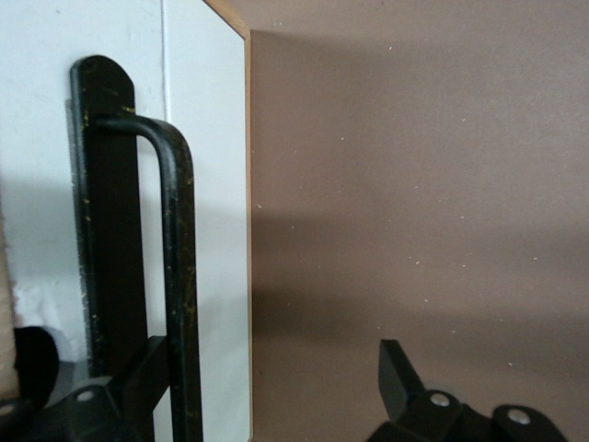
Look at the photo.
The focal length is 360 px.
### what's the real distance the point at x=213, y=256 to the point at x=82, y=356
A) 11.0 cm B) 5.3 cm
A) 11.0 cm

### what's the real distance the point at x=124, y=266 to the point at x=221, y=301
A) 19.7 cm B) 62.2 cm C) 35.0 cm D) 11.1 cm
D) 11.1 cm

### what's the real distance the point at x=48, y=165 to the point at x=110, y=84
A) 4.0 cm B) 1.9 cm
A) 4.0 cm

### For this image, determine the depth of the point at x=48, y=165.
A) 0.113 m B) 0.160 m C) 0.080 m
A) 0.113 m

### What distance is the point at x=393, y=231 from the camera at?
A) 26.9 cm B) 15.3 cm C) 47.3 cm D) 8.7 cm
A) 26.9 cm

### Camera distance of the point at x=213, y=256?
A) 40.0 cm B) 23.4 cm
B) 23.4 cm

